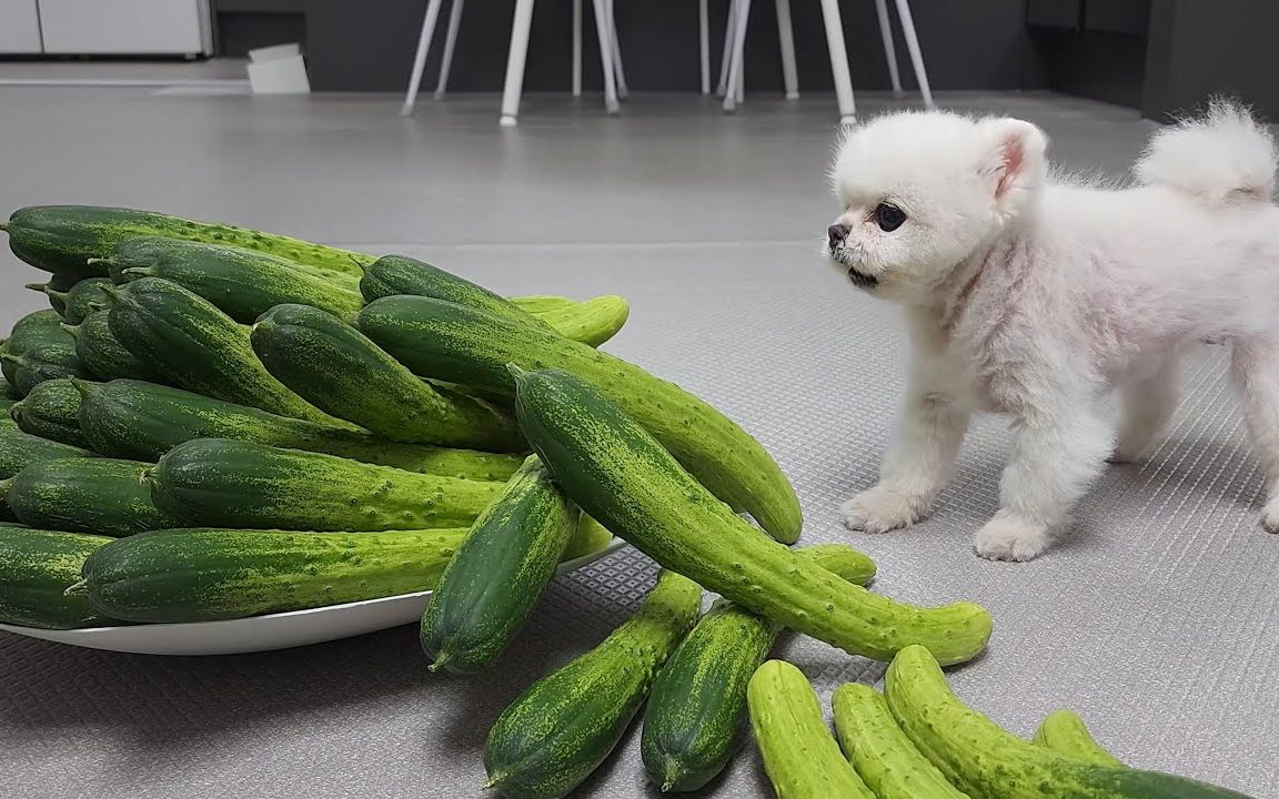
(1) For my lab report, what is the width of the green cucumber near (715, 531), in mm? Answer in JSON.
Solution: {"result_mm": 32}
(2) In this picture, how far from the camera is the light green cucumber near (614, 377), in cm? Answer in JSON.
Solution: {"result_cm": 78.4}
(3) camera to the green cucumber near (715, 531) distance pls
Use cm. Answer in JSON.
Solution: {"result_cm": 71.7}
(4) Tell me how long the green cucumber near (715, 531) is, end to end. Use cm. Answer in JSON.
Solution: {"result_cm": 21.1}
